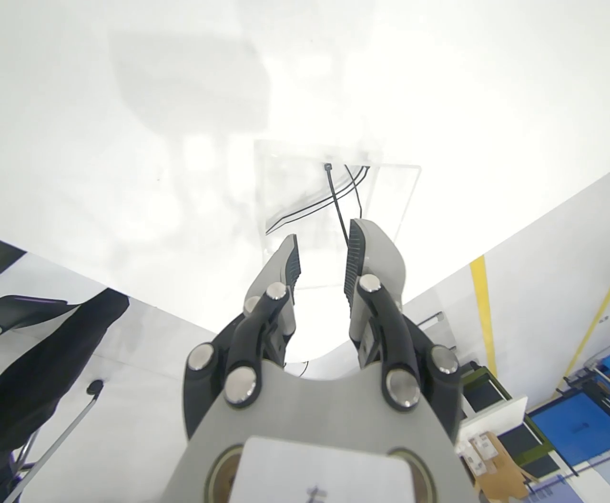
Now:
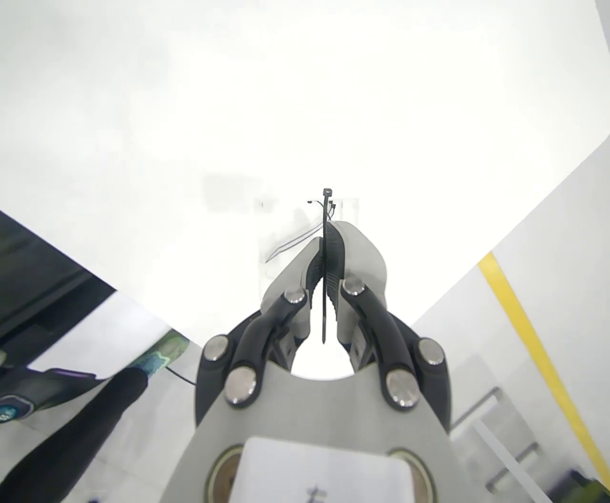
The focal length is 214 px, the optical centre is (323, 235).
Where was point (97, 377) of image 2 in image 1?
[69, 303]
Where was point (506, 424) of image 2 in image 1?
[438, 335]
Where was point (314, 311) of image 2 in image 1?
[320, 287]
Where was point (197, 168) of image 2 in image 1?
[144, 72]
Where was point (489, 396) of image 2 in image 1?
[433, 317]
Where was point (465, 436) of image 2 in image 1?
hidden
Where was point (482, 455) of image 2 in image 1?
hidden
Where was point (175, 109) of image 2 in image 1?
out of view
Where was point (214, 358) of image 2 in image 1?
on the gripper
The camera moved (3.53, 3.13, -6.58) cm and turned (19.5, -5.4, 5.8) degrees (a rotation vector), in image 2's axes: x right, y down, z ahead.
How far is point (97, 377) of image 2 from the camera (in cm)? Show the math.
Same point in image 1: (69, 303)
Lens distortion: small
With the camera's turn undone = (69, 303) rotated by (-19.5, 5.4, -5.8) degrees = (81, 412)
Disparity in y = 412 - 377 = 35 px
Pixels from centre = 412 - 235 = 177 px
Depth = (focal length * move down - pixels from centre * move ahead) / disparity = (214 * 3.13 - 177 * (-6.58)) / 35 = (669.82 - (-1164.66)) / 35 = 1834.48 / 35 = 52.4 cm
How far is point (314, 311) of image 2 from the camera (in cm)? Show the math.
Same point in image 1: (320, 287)
Lens distortion: small
With the camera's turn undone = (320, 287) rotated by (-19.5, 5.4, -5.8) degrees = (352, 374)
Disparity in y = 374 - 311 = 63 px
Pixels from centre = 374 - 235 = 139 px
Depth = (focal length * move down - pixels from centre * move ahead) / disparity = (214 * 3.13 - 139 * (-6.58)) / 63 = (669.82 - (-914.62)) / 63 = 1584.44 / 63 = 25.1 cm
